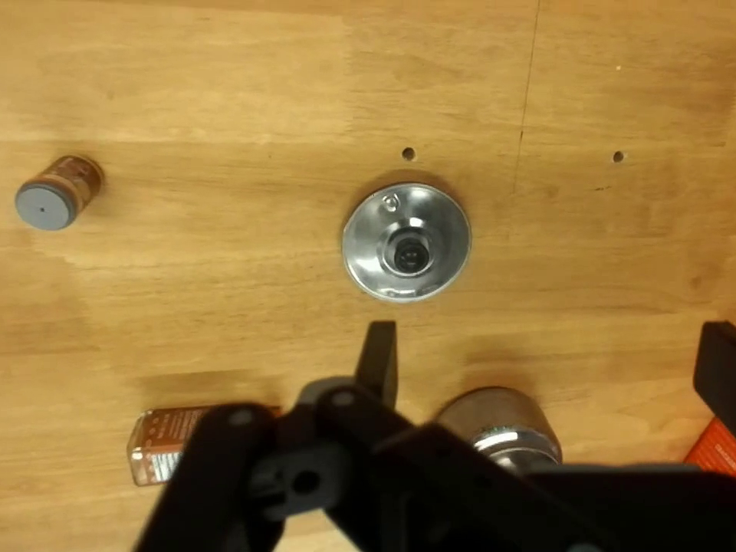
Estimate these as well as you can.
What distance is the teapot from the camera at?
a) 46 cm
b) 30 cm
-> a
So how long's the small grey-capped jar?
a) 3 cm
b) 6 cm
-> b
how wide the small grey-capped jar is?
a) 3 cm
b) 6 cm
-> a
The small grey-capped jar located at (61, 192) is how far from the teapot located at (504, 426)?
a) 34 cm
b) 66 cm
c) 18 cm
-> a
